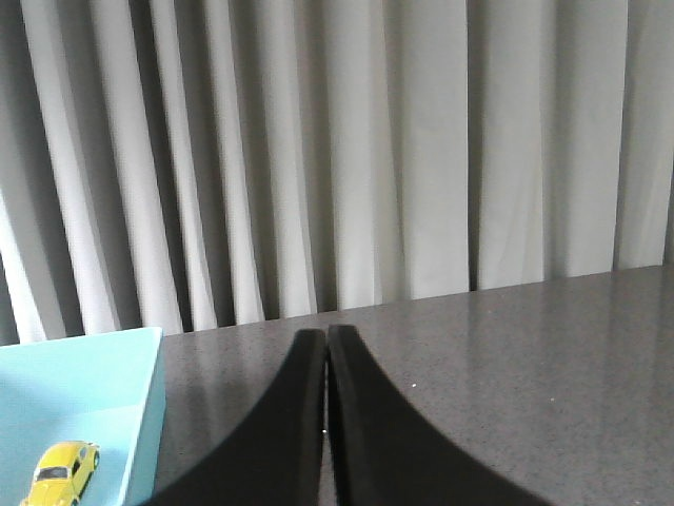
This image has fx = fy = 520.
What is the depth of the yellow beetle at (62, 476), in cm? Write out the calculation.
Actual span ≈ 4.9 cm
Edge pixels: (37, 466), (84, 486)
Apparent span = √((84 - 37)² + (486 - 466)²) = 51 px
Distance = focal length · actual span / apparent span = 520 · 4.9 / 51 = 50.0 cm
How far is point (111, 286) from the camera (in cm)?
84.7
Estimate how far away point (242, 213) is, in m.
0.838
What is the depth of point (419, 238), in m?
0.906
